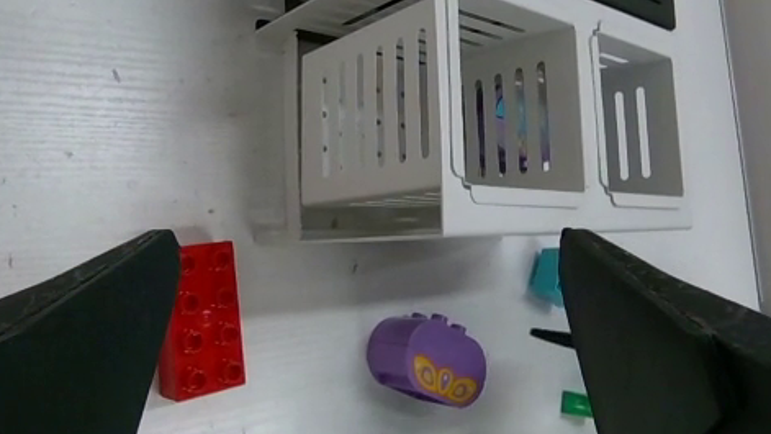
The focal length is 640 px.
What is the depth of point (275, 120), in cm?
32.8
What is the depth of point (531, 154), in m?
0.294
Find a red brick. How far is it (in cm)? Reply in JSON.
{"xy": [202, 320], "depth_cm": 27.0}
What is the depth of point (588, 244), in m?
0.131
